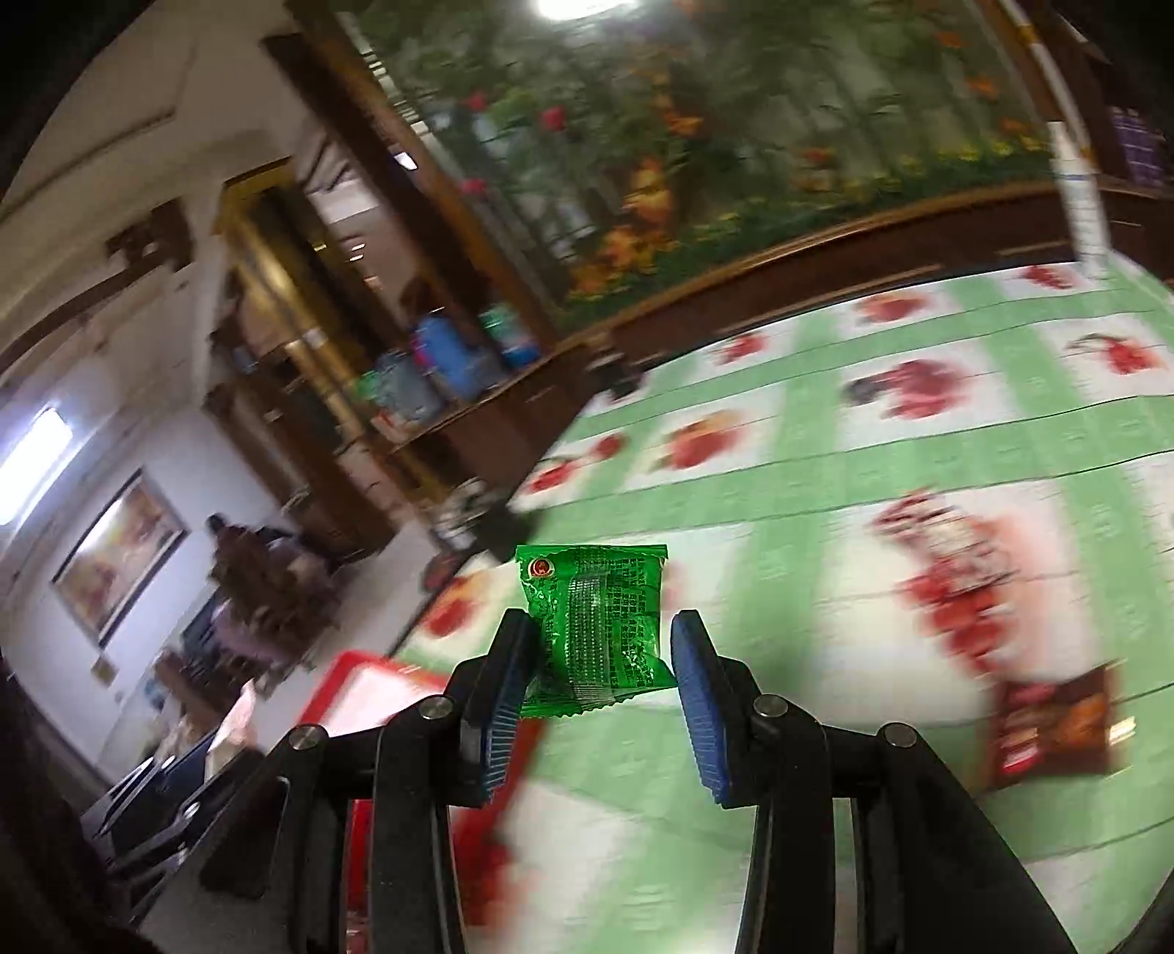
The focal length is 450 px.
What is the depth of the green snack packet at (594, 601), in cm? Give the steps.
True size: about 4.8 cm
Opposite edges: (593, 544), (597, 709)
Size in pixels = sqrt((597 - 593)^2 + (709 - 544)^2) = 165 px
Distance = focal length * true size / size in pixels = 450 * 4.8 / 165 = 13.1 cm
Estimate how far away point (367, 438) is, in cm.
215.7
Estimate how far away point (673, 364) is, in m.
0.602
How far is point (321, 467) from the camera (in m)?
3.294
